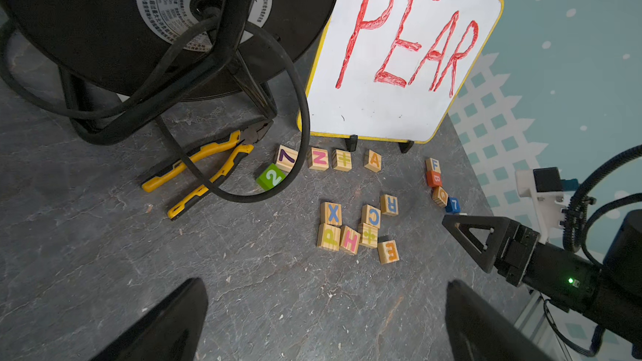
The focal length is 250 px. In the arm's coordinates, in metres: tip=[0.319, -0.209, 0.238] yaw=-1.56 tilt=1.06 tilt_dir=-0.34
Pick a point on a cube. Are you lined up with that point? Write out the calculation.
Cube: pixel (390, 202)
Going straight down, the gripper lands at: (215, 295)
Offset right in the image: about 0.262 m
Offset up in the image: about 0.134 m
Image right, in the arm's axes = (cos(yaw), sin(yaw)) = (cos(-1.56), sin(-1.56)) = (0.011, -1.000)
Image up, in the arm's axes = (-sin(yaw), cos(yaw)) = (1.000, 0.011)
Move = offset right * image right + offset up * image up = 0.262 * (0.011, -1.000) + 0.134 * (1.000, 0.011) = (0.137, -0.261) m
Goal = tip + move = (0.319, -0.209) + (0.137, -0.261) = (0.456, -0.470) m
Length of the move = sqrt(0.137^2 + (-0.261)^2) = 0.295 m
Lined up (within 0.02 m)? 0.295 >= 0.02, so no
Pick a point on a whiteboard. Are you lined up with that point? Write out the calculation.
Whiteboard: pixel (377, 95)
Going straight down, the gripper lands at: (215, 295)
Offset right in the image: about 0.185 m
Offset up in the image: about 0.271 m
Image right, in the arm's axes = (cos(yaw), sin(yaw)) = (cos(-1.56), sin(-1.56)) = (0.011, -1.000)
Image up, in the arm's axes = (-sin(yaw), cos(yaw)) = (1.000, 0.011)
Move = offset right * image right + offset up * image up = 0.185 * (0.011, -1.000) + 0.271 * (1.000, 0.011) = (0.273, -0.182) m
Goal = tip + move = (0.319, -0.209) + (0.273, -0.182) = (0.592, -0.391) m
Length of the move = sqrt(0.273^2 + (-0.182)^2) = 0.328 m
Lined up (within 0.02 m)? 0.328 >= 0.02, so no
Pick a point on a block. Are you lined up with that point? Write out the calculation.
Block: pixel (328, 233)
Going straight down, the gripper lands at: (215, 295)
Offset right in the image: about 0.135 m
Offset up in the image: about 0.072 m
Image right, in the arm's axes = (cos(yaw), sin(yaw)) = (cos(-1.56), sin(-1.56)) = (0.011, -1.000)
Image up, in the arm's axes = (-sin(yaw), cos(yaw)) = (1.000, 0.011)
Move = offset right * image right + offset up * image up = 0.135 * (0.011, -1.000) + 0.072 * (1.000, 0.011) = (0.073, -0.134) m
Goal = tip + move = (0.319, -0.209) + (0.073, -0.134) = (0.392, -0.343) m
Length of the move = sqrt(0.073^2 + (-0.134)^2) = 0.153 m
Lined up (within 0.02 m)? 0.153 >= 0.02, so no
